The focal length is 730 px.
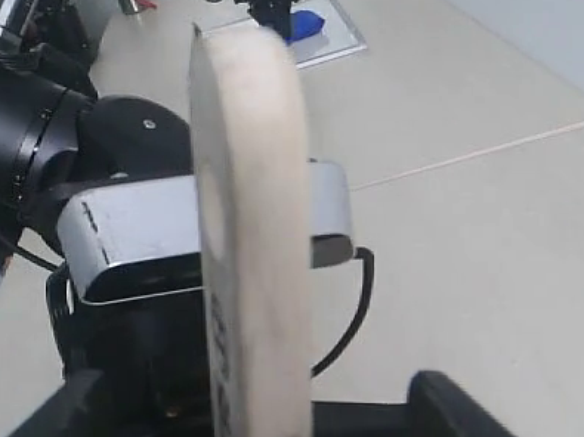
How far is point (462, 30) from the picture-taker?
1.154 m

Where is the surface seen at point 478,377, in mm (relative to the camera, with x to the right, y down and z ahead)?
(134, 115, 537)

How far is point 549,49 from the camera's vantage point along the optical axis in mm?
919

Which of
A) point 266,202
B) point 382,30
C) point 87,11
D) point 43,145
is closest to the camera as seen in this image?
point 266,202

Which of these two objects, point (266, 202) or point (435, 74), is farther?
point (435, 74)

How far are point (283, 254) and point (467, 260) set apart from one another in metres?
0.582

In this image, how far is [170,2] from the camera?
1.945m

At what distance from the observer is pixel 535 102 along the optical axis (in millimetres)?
880

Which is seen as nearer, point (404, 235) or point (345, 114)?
point (404, 235)

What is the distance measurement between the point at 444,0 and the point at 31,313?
35.33 inches

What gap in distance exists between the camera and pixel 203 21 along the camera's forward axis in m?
1.673

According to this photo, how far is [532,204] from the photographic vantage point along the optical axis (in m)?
0.704

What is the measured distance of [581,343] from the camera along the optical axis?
54.1 cm

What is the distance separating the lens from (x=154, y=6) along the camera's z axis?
1.938 metres

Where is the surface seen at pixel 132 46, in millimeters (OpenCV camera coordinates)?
(-365, -394, 1654)

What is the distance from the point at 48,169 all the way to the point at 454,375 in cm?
35.4

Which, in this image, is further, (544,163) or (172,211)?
(544,163)

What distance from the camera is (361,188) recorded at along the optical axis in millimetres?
816

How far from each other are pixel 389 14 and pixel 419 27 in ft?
0.408

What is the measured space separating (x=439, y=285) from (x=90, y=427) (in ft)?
1.852

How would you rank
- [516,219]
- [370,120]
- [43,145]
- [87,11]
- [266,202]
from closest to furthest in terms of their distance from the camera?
[266,202]
[43,145]
[516,219]
[370,120]
[87,11]

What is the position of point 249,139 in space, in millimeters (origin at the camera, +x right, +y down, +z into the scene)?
(-5, -10, 91)

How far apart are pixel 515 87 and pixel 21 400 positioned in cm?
67.7
